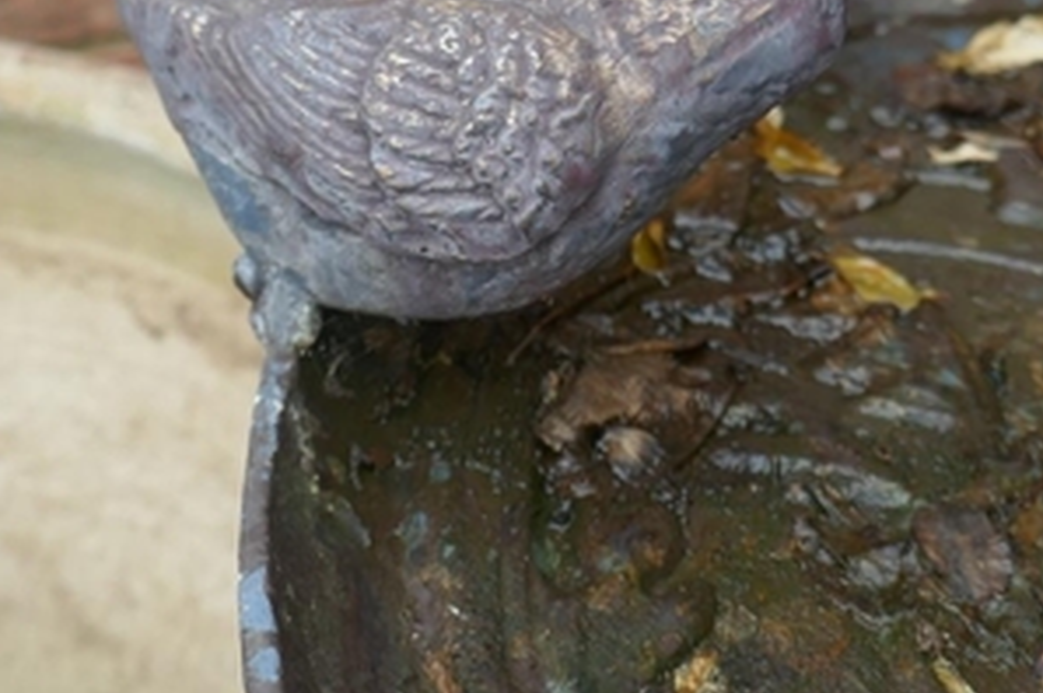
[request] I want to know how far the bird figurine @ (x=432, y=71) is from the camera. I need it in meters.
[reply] 0.286m.
